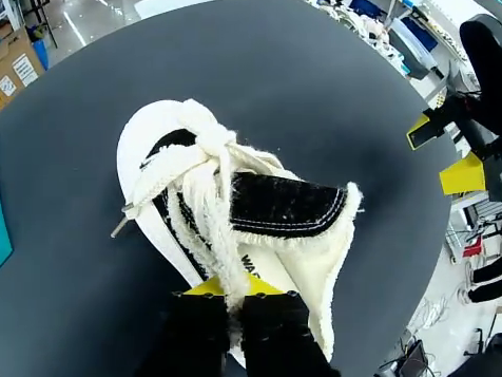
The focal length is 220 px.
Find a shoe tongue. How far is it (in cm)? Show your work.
Position in the image: (270, 205)
Endpoints: (282, 236), (290, 180)
Size in pixels = √((290 - 282)² + (236 - 180)²) = 57 px
Physical size ≈ 3.1 cm
Distance from the camera = focal length · physical size / size in pixels = 220 · 3.1 / 57 = 12.0 cm
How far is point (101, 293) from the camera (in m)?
0.173
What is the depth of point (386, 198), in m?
0.260
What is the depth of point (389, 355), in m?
0.184
